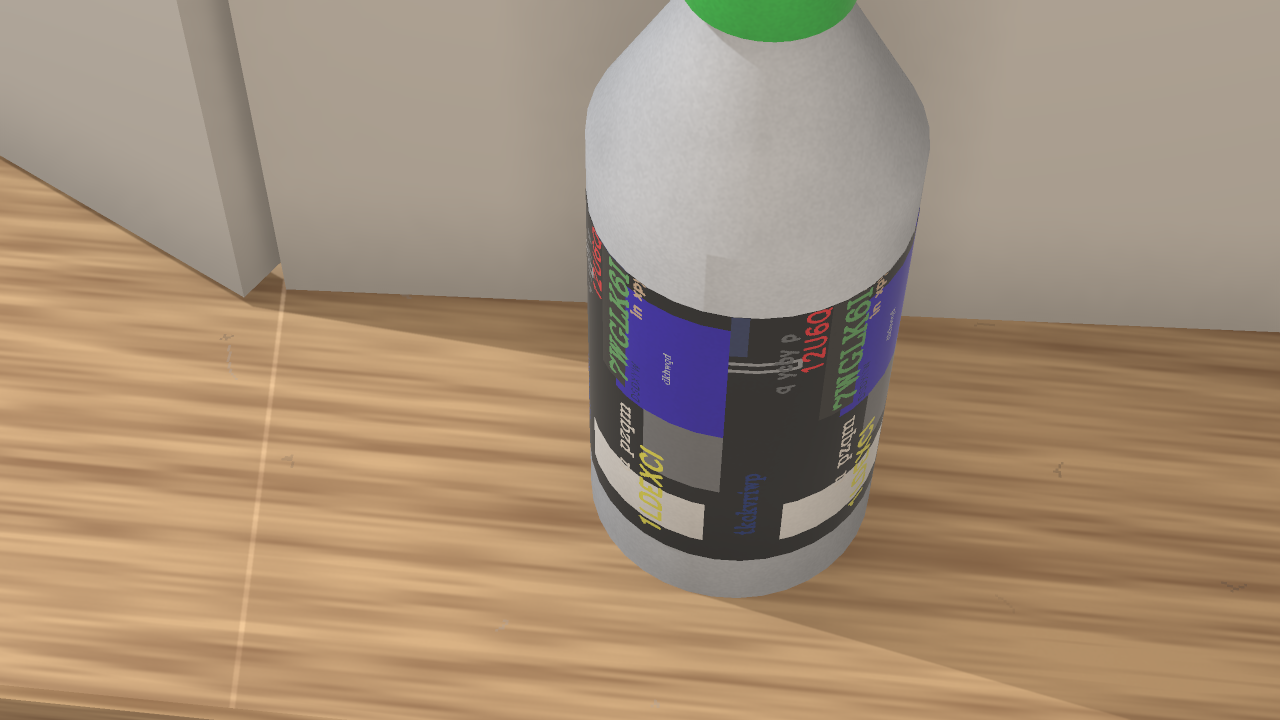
Input: Which one is farther, camera-wise: pixel [938, 145] or pixel [713, 291]?
Output: Pixel [938, 145].
Input: Using depth, how far is pixel [938, 145] from pixel [1262, 393]?
Output: 10.1 centimeters.
Input: How far does pixel [562, 127] lie from the point of view of this shot?
Output: 43.7 centimeters.
